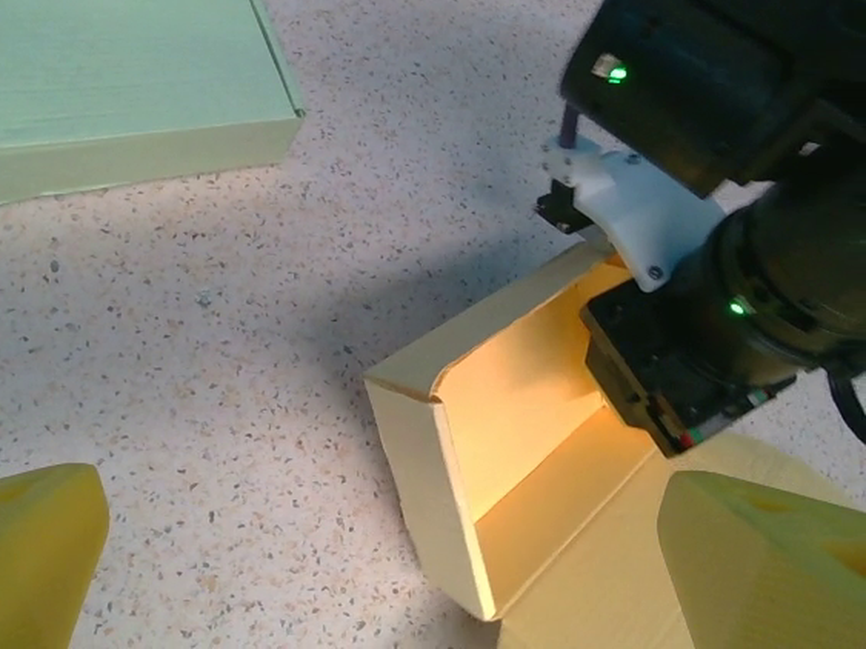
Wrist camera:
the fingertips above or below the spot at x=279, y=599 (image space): above
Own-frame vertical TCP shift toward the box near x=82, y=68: up
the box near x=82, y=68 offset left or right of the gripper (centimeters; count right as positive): -12.8
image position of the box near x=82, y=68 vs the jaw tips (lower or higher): higher
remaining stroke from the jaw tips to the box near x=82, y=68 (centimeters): 19.4
